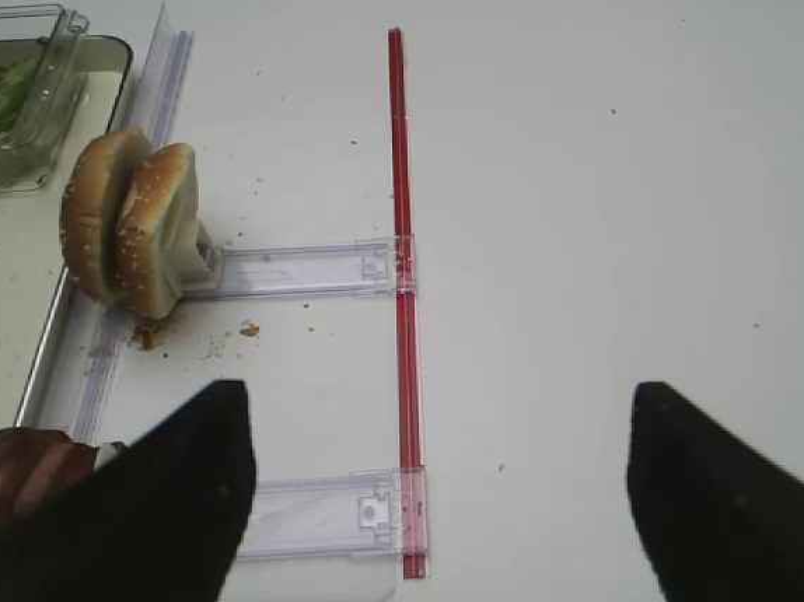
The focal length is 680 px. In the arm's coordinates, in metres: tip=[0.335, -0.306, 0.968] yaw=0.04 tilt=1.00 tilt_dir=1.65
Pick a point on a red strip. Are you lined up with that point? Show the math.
Red strip: at (399, 282)
Going straight down, the gripper lands: below the picture
Offset right in the picture ≈ -0.033 m
Offset up in the picture ≈ 0.173 m
Picture right, in the arm's axes = (cos(yaw), sin(yaw)) = (cos(0.04), sin(0.04)) = (0.999, 0.040)
Picture up, in the arm's axes = (-sin(yaw), cos(yaw)) = (-0.040, 0.999)
Move = offset right × picture right + offset up × picture up = -0.033 × (0.999, 0.040) + 0.173 × (-0.040, 0.999) = (-0.040, 0.172) m
Goal = tip + move = (0.335, -0.306) + (-0.040, 0.172) = (0.295, -0.134) m
Distance to move = √((-0.040)² + 0.172²) = 0.177 m
Lined up (within 0.02 m)? 0.177 ≥ 0.02, so no
